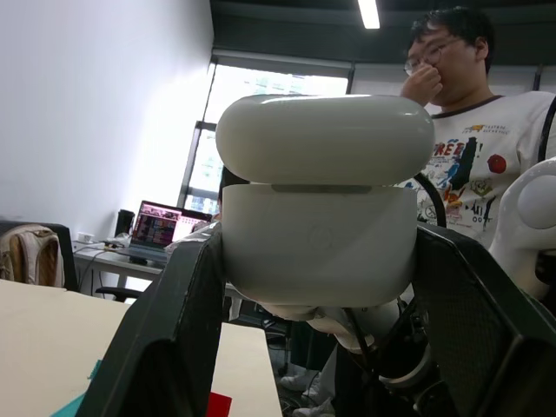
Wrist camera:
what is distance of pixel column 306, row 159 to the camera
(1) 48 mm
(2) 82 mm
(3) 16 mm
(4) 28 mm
2
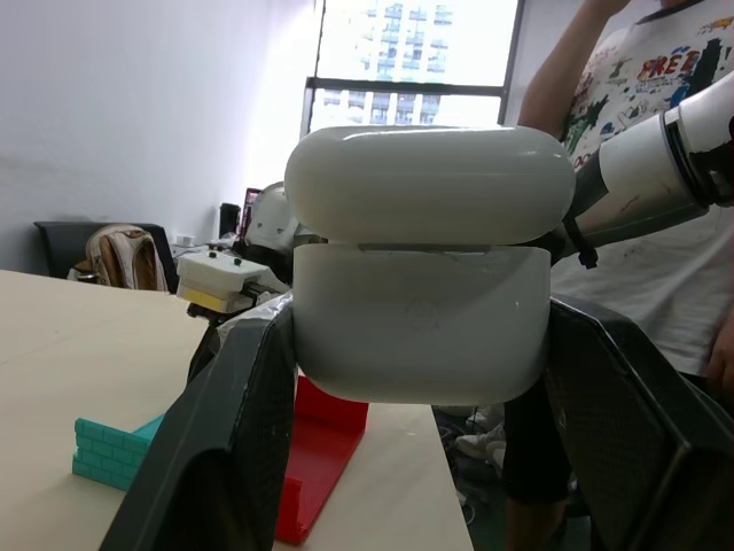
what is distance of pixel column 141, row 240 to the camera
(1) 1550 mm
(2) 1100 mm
2
